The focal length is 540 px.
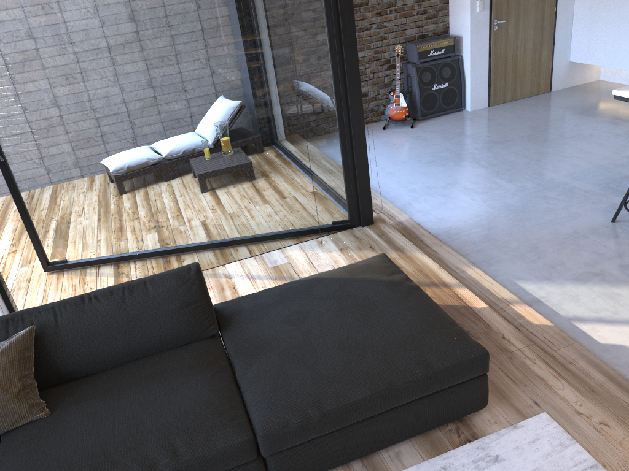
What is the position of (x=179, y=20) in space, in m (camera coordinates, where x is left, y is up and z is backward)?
(0.86, 1.42, -3.46)

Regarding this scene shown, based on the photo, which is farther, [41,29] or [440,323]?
[41,29]

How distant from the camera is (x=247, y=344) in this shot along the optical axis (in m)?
2.47

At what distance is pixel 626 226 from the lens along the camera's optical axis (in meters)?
4.03

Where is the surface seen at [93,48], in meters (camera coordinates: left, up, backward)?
(1.42, 1.27, -3.51)

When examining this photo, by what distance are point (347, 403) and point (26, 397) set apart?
4.24 ft

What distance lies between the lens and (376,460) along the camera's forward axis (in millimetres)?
2254

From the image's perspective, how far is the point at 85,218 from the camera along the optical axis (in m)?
4.06

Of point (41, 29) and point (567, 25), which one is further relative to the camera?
point (567, 25)

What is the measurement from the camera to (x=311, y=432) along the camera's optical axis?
2.07 m

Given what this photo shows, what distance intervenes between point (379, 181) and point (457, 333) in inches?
128

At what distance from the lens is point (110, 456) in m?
1.98

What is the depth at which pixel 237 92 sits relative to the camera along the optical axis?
3.69m

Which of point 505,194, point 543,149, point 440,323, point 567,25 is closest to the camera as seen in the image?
point 440,323

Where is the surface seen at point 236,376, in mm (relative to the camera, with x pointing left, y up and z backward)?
(334, -572, -2338)

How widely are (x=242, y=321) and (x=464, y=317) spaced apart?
48.7 inches

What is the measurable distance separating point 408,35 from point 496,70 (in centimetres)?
122

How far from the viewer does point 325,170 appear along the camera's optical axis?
13.1 ft

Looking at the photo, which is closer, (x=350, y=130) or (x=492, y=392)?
(x=492, y=392)

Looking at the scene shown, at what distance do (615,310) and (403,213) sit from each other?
5.79 feet

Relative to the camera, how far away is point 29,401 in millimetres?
2197

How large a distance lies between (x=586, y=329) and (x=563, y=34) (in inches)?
214

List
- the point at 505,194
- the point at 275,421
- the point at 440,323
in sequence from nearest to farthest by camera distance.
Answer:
the point at 275,421 → the point at 440,323 → the point at 505,194
